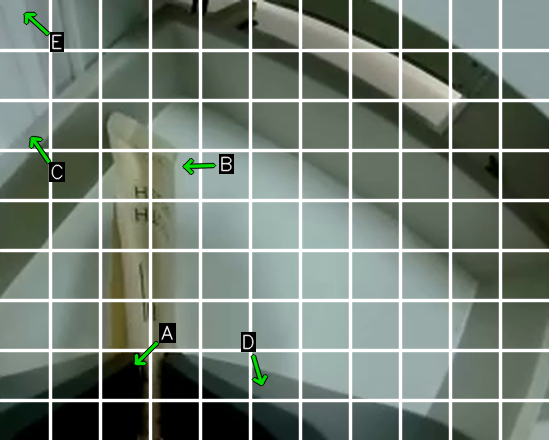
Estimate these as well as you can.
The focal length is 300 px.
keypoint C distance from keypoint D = 5.3 inches
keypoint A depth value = 3.5 inches
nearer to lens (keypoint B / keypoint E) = keypoint E
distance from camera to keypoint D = 3.5 inches
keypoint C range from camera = 3.9 inches
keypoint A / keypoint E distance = 6.2 inches
